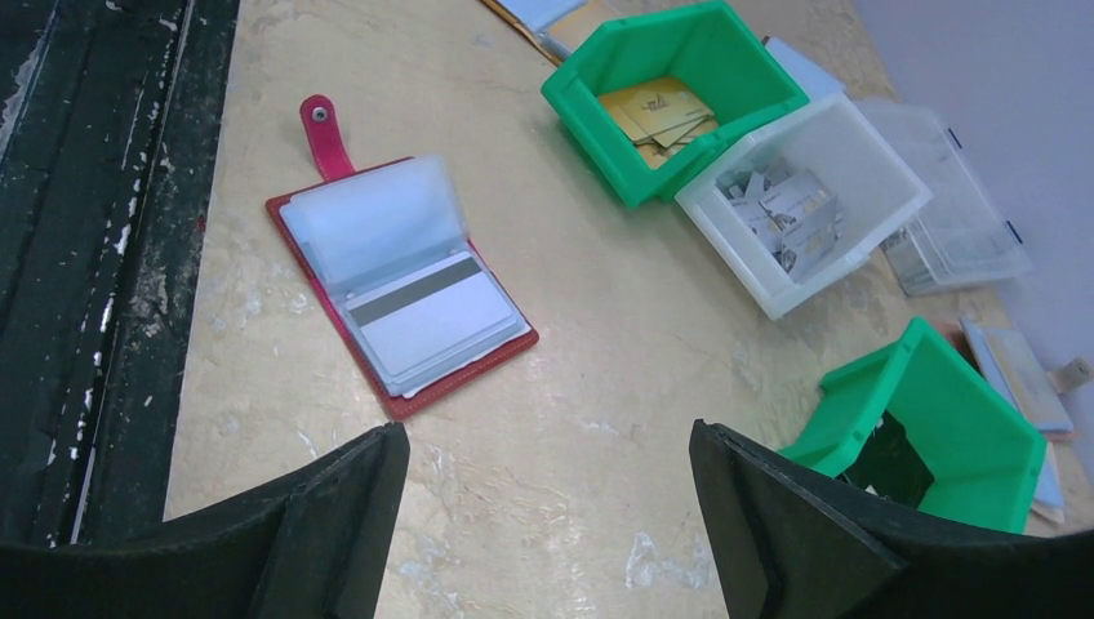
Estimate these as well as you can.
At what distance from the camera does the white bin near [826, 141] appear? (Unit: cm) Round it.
Roughly 49 centimetres.
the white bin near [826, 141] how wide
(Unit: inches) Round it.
It's about 5 inches across.
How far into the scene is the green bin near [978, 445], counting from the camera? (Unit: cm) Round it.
Its depth is about 39 centimetres.
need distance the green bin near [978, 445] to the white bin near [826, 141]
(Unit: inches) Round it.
Around 11 inches.
